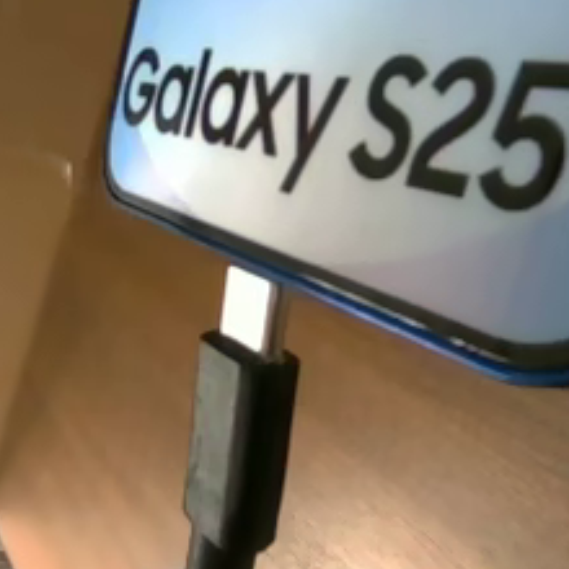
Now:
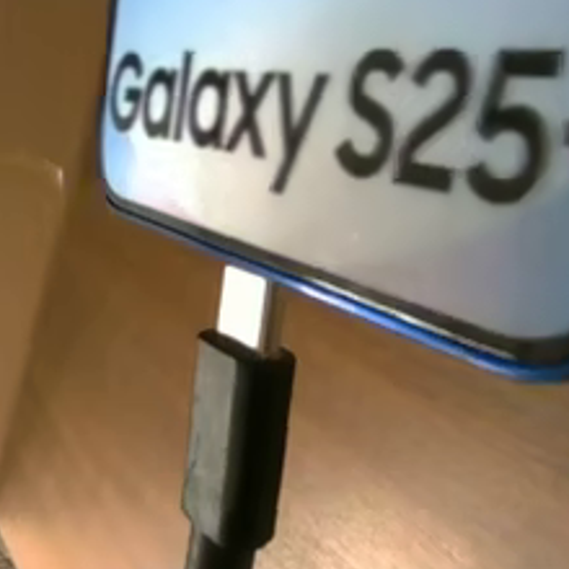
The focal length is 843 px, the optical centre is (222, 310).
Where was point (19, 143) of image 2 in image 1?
[27, 135]
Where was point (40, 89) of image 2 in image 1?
[49, 81]
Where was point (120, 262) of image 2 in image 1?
[126, 258]
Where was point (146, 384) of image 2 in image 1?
[149, 382]
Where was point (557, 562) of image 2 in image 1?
out of view
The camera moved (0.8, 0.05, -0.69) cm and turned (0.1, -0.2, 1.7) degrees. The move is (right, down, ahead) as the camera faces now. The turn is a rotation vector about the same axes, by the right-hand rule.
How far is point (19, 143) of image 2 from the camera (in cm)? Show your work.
Same point in image 1: (27, 135)
Lens distortion: small
Without the rotation = (27, 135) rotated by (-0.1, 0.2, -1.7) degrees = (25, 142)
Disparity in x = 25 − 19 = 6 px, too small to triangulate
Estimated depth ≈ 83.5 cm
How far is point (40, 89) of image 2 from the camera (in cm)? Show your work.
Same point in image 1: (49, 81)
Lens distortion: small
Without the rotation = (49, 81) rotated by (-0.1, 0.2, -1.7) degrees = (45, 88)
Disparity in x = 45 − 40 = 5 px, too small to triangulate
Estimated depth ≈ 82.8 cm
